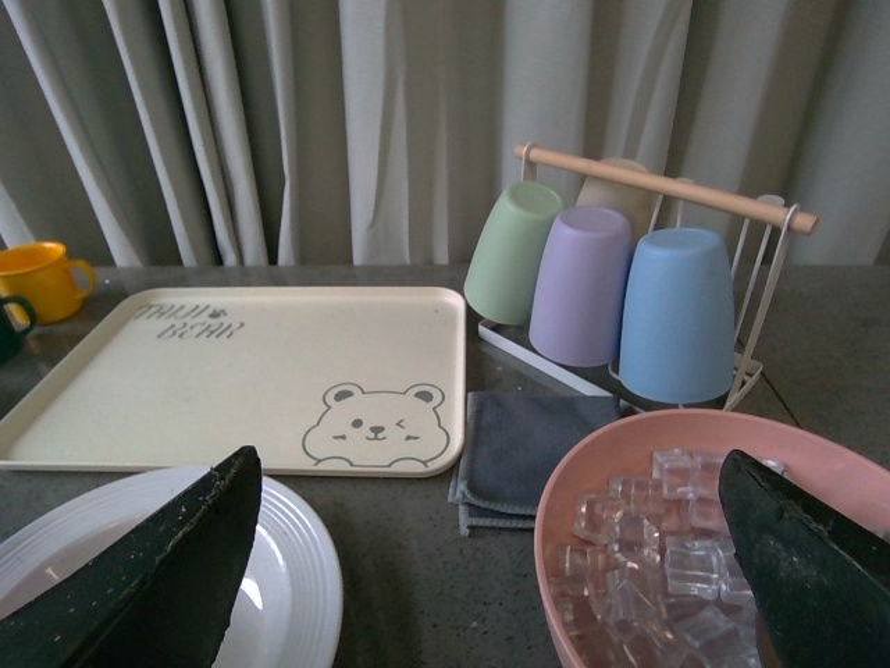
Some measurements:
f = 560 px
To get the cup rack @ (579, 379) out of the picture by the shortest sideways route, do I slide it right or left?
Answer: right
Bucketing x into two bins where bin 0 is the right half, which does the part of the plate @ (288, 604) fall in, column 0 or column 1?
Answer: column 1
